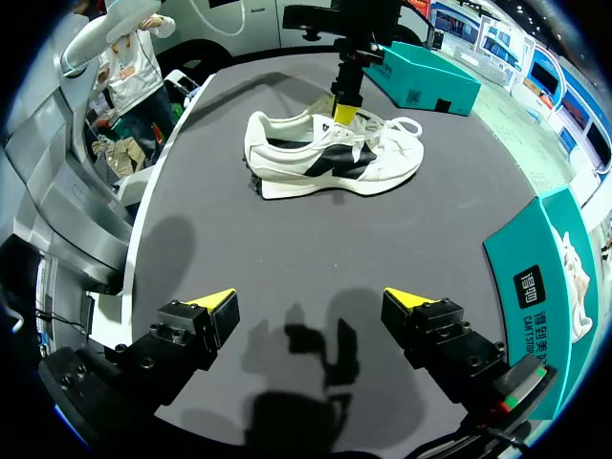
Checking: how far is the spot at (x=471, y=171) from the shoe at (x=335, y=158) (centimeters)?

33.0 cm

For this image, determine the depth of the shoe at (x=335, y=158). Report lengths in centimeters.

26.0 cm

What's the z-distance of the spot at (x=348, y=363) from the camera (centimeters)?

19.2 cm

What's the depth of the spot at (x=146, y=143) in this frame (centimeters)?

85.4 cm

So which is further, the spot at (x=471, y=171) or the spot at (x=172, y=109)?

the spot at (x=172, y=109)

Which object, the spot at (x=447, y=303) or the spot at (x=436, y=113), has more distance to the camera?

the spot at (x=436, y=113)

